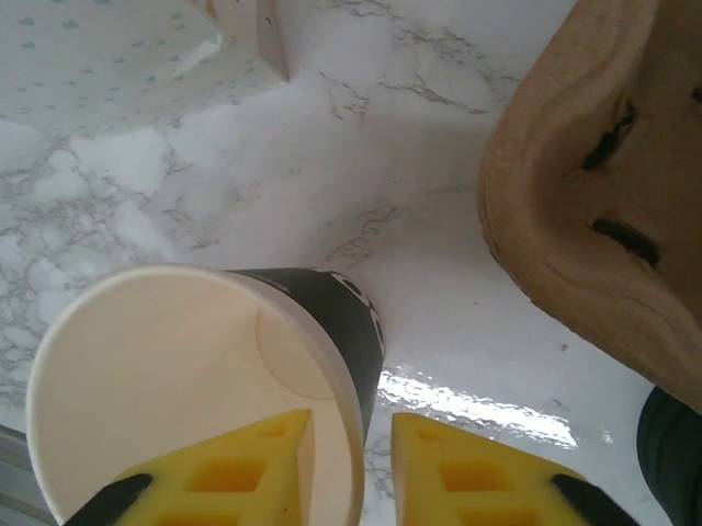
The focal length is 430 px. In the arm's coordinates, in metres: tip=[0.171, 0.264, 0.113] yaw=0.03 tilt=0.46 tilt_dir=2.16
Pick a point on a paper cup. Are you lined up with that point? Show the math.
Paper cup: at (169, 356)
Spot straight below the gripper: (352, 430)
Offset right in the picture: about -0.073 m
Offset up in the picture: about 0.002 m
Picture right, in the arm's axes = (cos(yaw), sin(yaw)) = (cos(0.03), sin(0.03)) = (1.000, 0.030)
Picture up, in the arm's axes = (-sin(yaw), cos(yaw)) = (-0.030, 1.000)
Move = offset right * picture right + offset up * picture up = -0.073 * (1.000, 0.030) + 0.002 * (-0.030, 1.000) = (-0.073, 0.000) m
New position = tip + move = (0.171, 0.264) + (-0.073, 0.000) = (0.098, 0.264) m
Length of the move = sqrt((-0.073)^2 + 0.000^2) = 0.073 m
Lined up (within 0.02 m)? 0.073 >= 0.02, so no
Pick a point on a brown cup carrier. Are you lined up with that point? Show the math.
Brown cup carrier: at (590, 185)
Spot straight below the gripper: (352, 430)
Offset right in the picture: about 0.060 m
Offset up in the picture: about 0.058 m
Picture right, in the arm's axes = (cos(yaw), sin(yaw)) = (cos(0.03), sin(0.03)) = (1.000, 0.030)
Picture up, in the arm's axes = (-sin(yaw), cos(yaw)) = (-0.030, 1.000)
Move = offset right * picture right + offset up * picture up = 0.060 * (1.000, 0.030) + 0.058 * (-0.030, 1.000) = (0.058, 0.060) m
New position = tip + move = (0.171, 0.264) + (0.058, 0.060) = (0.229, 0.324) m
Length of the move = sqrt(0.058^2 + 0.060^2) = 0.083 m
Lined up (within 0.02 m)? 0.083 >= 0.02, so no
